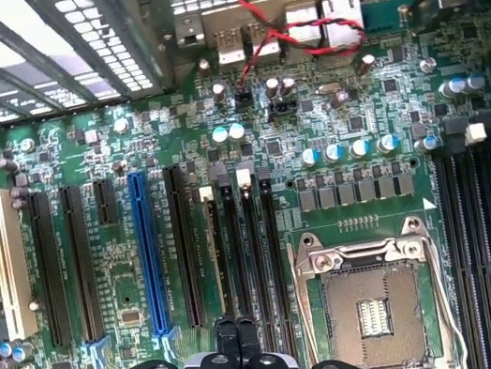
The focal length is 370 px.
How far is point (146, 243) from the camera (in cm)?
20.4
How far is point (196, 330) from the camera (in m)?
0.211
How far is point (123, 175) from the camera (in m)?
0.213
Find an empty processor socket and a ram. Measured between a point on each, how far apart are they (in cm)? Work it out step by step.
Empty processor socket: at (377, 311), depth ≈ 19.8 cm
Ram: at (215, 256), depth ≈ 20.5 cm
Offset across the image ≈ 9.2 cm
Depth offset = 20.5 - 19.8 = 0.7 cm
Straight-line distance = √(offset across the image² + depth offset²) = √(9.2² + 0.7²) = 9.2 cm
